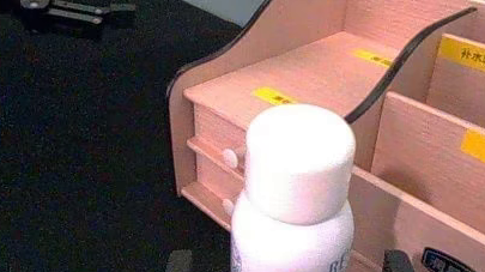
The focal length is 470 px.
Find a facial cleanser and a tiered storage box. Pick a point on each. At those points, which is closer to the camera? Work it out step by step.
Facial cleanser: pixel (293, 247), depth ≈ 15.3 cm
Tiered storage box: pixel (282, 67), depth ≈ 34.1 cm
Comparison: 15.3 < 34.1
Closer: facial cleanser
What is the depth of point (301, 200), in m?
0.146
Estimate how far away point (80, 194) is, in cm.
34.1
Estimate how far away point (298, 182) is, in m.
0.142
